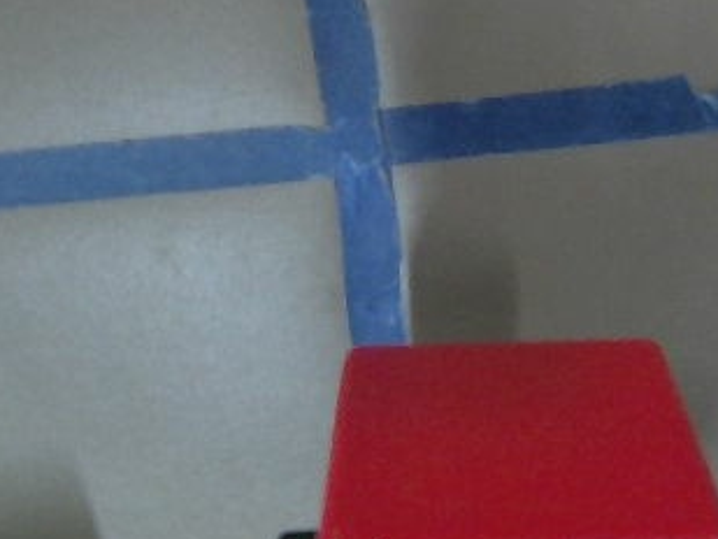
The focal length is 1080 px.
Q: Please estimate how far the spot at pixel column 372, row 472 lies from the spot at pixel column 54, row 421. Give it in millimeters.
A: My estimate is 93mm.
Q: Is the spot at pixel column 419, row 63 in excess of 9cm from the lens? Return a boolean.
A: true
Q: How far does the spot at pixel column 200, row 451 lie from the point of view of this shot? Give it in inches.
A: About 8.2in from the camera.
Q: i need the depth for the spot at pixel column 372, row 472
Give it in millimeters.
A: I'd say 136mm.
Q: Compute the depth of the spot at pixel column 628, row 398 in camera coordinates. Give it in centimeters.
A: Depth: 14.6cm.
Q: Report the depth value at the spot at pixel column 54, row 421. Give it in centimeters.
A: It's 20.9cm away.
